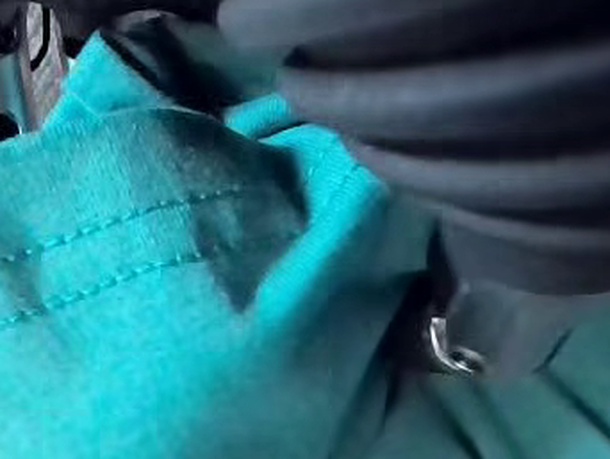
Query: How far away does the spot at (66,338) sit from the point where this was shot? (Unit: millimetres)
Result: 67mm
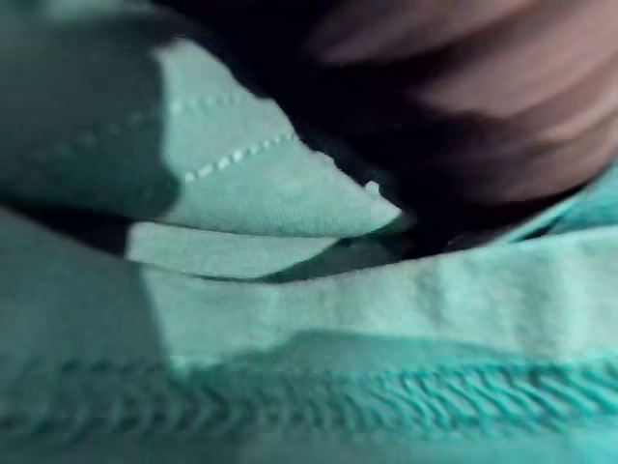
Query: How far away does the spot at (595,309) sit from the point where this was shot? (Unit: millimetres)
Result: 58mm
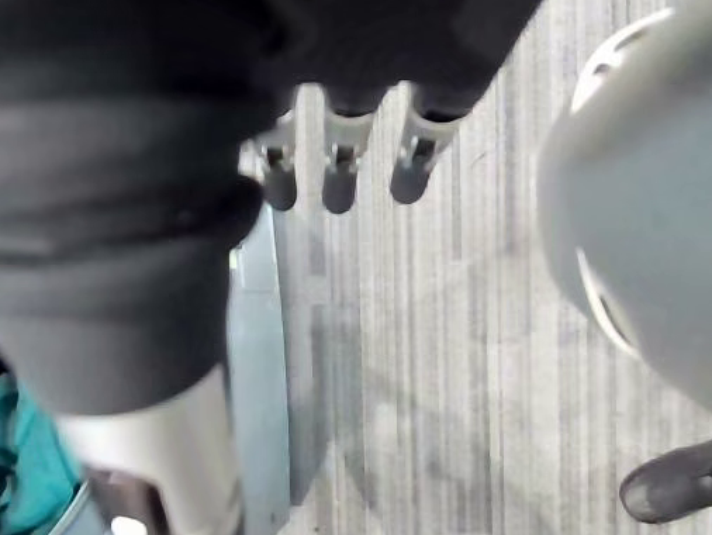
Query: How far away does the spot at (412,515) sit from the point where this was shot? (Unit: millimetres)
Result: 675mm
